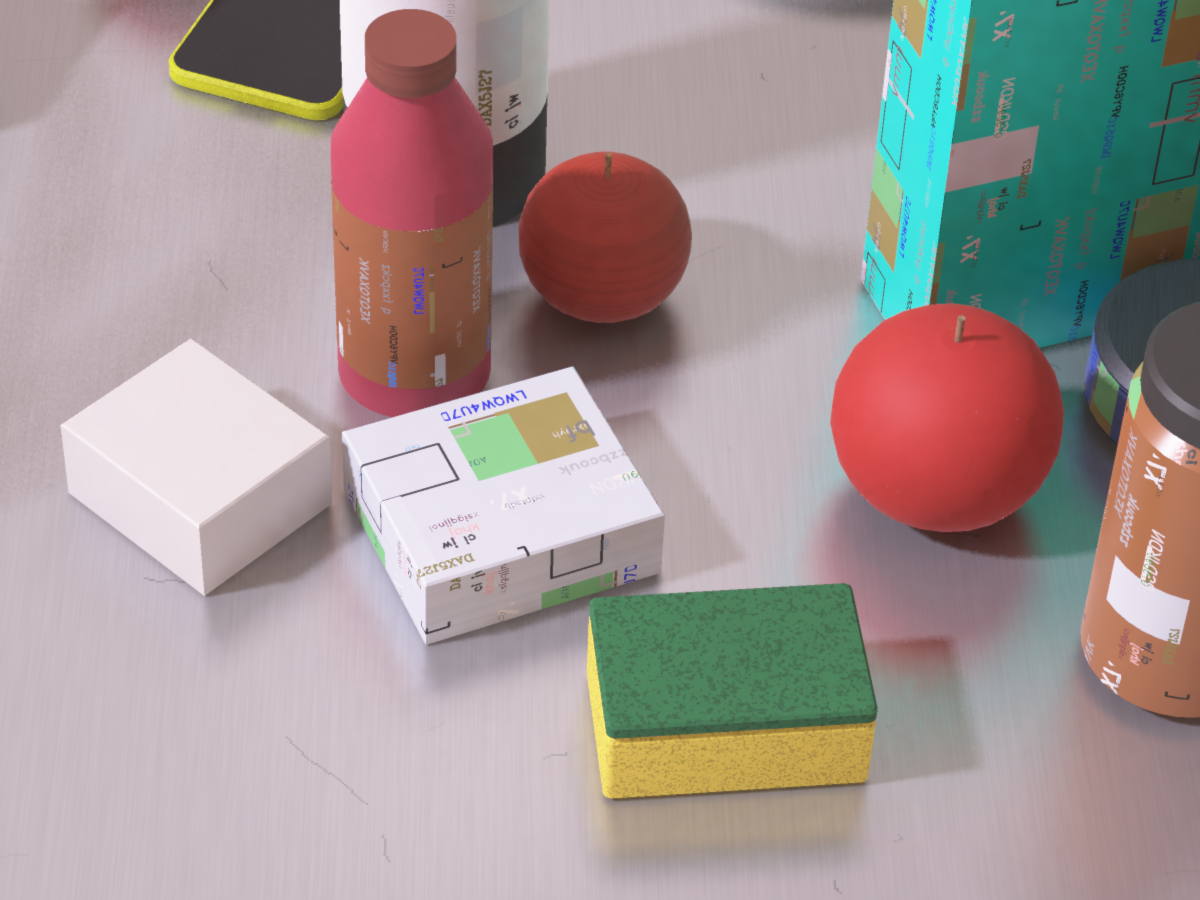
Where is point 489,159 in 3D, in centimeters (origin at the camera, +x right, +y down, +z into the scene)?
(-3.7, -9.7, 111.0)

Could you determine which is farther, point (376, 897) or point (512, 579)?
point (512, 579)

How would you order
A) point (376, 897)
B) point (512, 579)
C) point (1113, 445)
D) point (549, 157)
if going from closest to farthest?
point (376, 897)
point (512, 579)
point (1113, 445)
point (549, 157)

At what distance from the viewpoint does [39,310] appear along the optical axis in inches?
47.32

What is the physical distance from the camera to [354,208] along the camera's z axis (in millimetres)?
1108

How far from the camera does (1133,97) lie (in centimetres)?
112.9

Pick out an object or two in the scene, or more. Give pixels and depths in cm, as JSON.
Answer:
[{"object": "sponge", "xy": [729, 690], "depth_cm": 103.8}, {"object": "bottle", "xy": [412, 223], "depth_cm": 110.3}]

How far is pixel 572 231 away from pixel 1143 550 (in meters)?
0.247

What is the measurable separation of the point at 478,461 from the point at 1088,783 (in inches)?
8.96

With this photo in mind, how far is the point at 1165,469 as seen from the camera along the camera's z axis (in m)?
1.007

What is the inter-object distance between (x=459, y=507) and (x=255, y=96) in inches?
10.00

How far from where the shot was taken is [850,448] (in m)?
1.110

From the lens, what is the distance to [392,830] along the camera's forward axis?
1.042 metres

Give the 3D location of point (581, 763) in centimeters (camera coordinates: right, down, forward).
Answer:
(-0.6, 10.0, 106.3)

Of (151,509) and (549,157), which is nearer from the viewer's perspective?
(151,509)

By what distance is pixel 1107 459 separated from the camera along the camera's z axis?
1.166 metres

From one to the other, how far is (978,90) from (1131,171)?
0.273ft

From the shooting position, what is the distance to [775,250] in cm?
123.7
